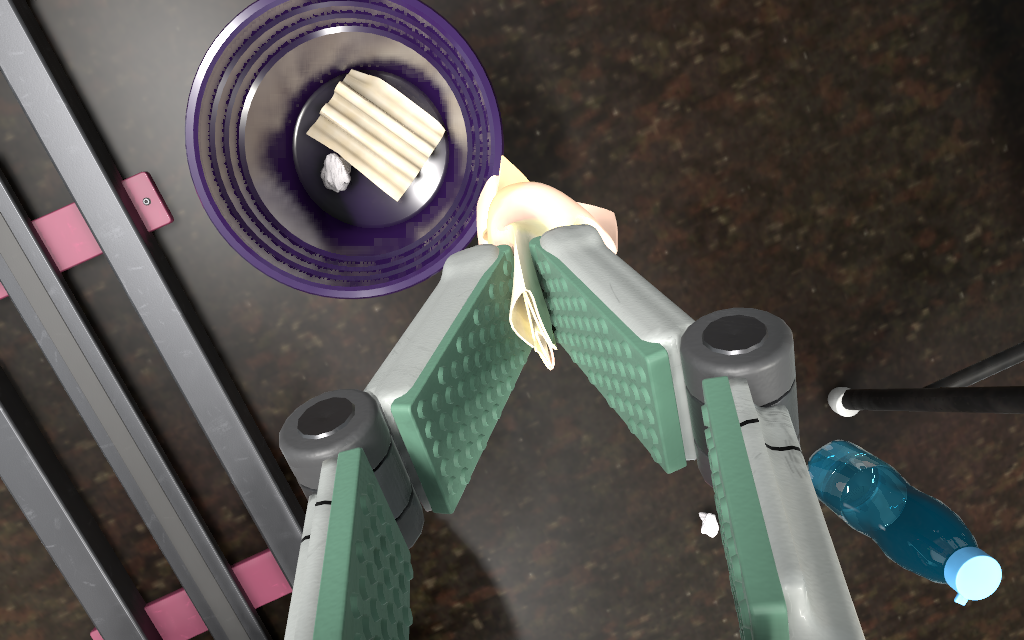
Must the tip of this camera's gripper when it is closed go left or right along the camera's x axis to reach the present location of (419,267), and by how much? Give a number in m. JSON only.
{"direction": "left", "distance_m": 0.081}

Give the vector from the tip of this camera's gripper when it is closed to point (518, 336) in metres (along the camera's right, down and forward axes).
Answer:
(-0.003, 0.005, 0.001)

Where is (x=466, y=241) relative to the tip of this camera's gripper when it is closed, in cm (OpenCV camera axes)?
(-4.1, -6.2, 48.6)

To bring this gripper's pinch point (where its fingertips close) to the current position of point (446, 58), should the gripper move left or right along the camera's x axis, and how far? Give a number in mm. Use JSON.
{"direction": "left", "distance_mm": 60}

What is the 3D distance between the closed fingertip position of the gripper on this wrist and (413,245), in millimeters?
582

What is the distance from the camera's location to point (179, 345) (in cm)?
85.5

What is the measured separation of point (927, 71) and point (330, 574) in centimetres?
101.5

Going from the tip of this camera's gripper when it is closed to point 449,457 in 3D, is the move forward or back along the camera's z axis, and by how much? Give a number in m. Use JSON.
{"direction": "back", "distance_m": 0.026}

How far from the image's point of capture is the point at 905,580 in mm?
1044

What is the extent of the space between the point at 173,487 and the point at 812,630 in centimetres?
92.9

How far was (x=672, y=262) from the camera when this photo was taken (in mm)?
932

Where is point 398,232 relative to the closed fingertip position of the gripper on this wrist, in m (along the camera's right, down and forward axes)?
(-0.123, -0.089, 0.670)

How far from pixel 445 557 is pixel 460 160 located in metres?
0.49

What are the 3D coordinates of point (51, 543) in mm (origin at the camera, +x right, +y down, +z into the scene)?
(-512, 248, 882)

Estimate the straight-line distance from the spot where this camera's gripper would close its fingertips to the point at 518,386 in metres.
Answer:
0.79

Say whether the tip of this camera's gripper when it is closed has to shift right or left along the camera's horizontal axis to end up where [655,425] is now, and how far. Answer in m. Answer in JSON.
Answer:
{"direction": "right", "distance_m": 0.018}

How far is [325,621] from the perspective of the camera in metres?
0.09

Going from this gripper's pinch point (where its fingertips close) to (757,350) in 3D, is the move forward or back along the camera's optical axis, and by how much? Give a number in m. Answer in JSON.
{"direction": "back", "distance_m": 0.048}

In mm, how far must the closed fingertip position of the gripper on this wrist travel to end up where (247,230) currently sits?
550

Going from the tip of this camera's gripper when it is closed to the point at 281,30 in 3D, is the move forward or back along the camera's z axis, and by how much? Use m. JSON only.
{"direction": "forward", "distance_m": 0.492}
